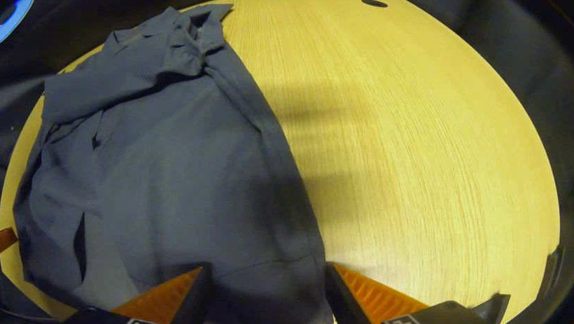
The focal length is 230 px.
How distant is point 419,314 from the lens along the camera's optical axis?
6.3cm

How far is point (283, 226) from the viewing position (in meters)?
0.156

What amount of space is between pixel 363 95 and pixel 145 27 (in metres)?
0.512

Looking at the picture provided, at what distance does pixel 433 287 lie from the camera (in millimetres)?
121

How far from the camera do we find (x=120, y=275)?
0.451 ft

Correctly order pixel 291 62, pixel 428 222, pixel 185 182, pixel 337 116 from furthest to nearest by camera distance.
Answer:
pixel 291 62, pixel 337 116, pixel 185 182, pixel 428 222

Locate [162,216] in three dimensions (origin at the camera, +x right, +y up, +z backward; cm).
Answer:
(-10.1, -4.9, -15.8)

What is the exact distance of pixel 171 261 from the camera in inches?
5.53

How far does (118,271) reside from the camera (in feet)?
0.456

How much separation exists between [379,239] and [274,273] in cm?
8.1

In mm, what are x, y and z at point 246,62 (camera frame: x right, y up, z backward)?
(-47, 143, -253)

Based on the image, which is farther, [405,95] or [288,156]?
[405,95]

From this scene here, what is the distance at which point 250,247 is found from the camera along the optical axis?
14.7 cm

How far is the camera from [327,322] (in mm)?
119

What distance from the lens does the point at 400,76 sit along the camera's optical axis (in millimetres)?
220

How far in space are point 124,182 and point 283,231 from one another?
0.516 feet

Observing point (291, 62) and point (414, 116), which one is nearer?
point (414, 116)

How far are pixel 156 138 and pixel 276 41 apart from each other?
213mm

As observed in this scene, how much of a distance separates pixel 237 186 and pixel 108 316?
137 millimetres

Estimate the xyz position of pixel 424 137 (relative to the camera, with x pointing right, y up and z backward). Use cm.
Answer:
(12.9, 2.8, -18.1)

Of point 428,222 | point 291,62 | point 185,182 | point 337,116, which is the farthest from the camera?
point 291,62

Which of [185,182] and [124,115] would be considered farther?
[124,115]

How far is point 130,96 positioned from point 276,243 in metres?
0.261
